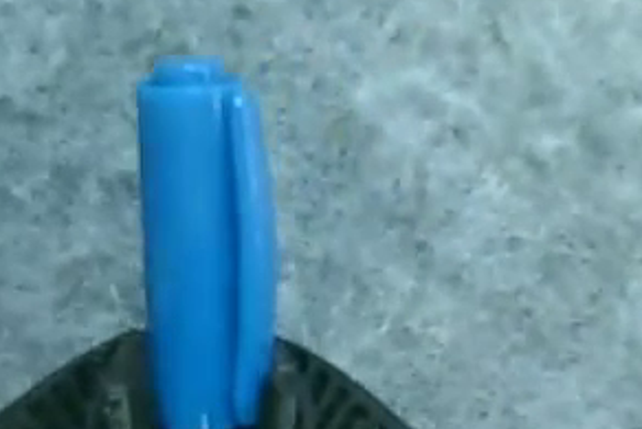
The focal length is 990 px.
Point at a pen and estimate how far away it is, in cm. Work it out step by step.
Pixel: (207, 188)
Edge pixels: (151, 384), (268, 379)
Size in pixels = √((268 - 151)² + (384 - 379)²) = 117 px
Physical size ≈ 1.4 cm
Depth = focal length · physical size / size in pixels = 990 · 1.4 / 117 = 11.8 cm
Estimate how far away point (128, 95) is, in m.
0.141
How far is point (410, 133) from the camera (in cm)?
14.3
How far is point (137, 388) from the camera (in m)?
0.115
